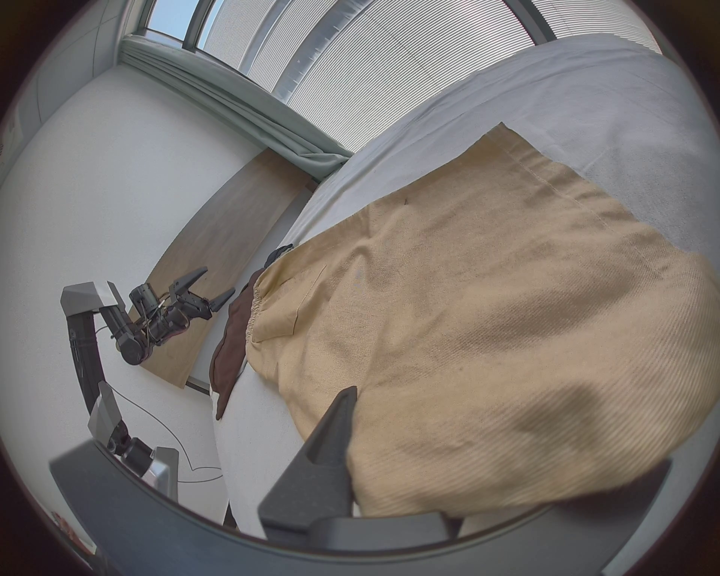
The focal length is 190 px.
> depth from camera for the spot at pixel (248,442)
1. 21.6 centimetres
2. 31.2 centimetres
1
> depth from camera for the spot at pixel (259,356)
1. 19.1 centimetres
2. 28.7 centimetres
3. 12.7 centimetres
2
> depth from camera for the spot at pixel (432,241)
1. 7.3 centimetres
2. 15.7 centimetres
2
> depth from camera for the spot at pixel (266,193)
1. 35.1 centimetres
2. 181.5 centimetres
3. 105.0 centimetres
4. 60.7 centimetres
3
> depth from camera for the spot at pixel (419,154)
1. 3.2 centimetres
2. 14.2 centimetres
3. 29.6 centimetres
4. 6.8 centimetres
3
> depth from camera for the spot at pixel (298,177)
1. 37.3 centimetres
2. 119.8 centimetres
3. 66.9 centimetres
2
